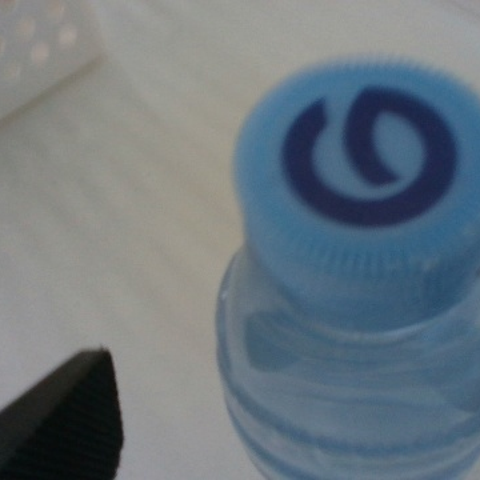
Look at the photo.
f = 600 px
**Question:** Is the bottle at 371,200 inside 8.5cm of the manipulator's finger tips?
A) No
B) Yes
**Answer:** A

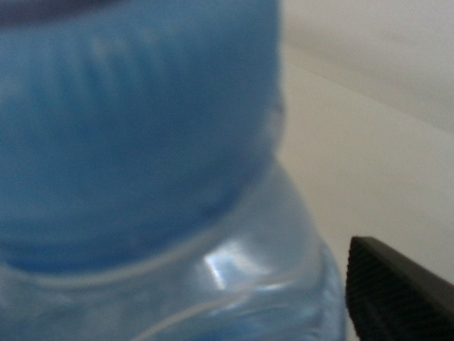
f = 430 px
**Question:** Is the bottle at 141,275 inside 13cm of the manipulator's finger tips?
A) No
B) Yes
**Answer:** B

